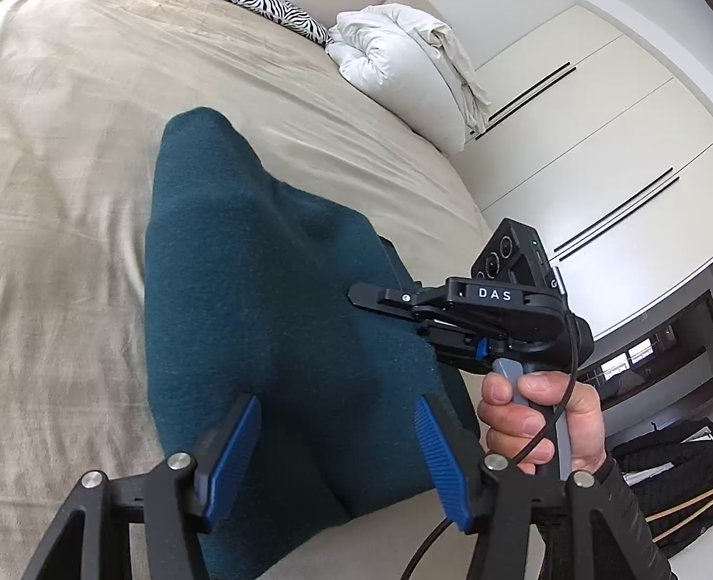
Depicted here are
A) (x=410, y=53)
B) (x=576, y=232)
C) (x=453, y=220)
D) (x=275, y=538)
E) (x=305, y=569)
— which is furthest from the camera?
(x=576, y=232)

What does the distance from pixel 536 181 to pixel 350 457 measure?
2.057 meters

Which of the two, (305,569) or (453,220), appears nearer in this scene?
(305,569)

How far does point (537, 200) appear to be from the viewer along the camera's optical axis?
5.542ft

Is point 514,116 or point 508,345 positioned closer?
point 508,345

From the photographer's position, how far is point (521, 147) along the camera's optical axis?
1.765m

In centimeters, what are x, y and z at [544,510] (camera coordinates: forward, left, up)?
(5.8, -5.1, -5.5)

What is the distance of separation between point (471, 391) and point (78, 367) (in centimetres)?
43.7

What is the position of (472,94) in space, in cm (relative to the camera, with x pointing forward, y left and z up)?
(111.6, -50.0, 83.5)

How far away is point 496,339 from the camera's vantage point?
0.676 ft

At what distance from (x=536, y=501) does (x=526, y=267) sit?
0.704ft

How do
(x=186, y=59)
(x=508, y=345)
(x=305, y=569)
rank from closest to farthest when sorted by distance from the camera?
(x=305, y=569), (x=508, y=345), (x=186, y=59)

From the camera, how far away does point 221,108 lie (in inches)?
12.95

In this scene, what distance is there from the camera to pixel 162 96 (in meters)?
0.261

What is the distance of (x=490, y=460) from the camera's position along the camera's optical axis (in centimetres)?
7.3

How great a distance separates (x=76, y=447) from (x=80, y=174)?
7.33 inches

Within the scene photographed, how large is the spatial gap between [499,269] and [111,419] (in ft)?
0.963

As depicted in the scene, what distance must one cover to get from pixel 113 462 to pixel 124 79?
0.375 metres

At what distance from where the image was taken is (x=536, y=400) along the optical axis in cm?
18.0

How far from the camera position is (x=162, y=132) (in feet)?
0.776

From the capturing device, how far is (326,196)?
0.385m

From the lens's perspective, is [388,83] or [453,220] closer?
[453,220]

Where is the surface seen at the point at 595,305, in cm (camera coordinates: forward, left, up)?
(140.8, -132.7, -5.4)
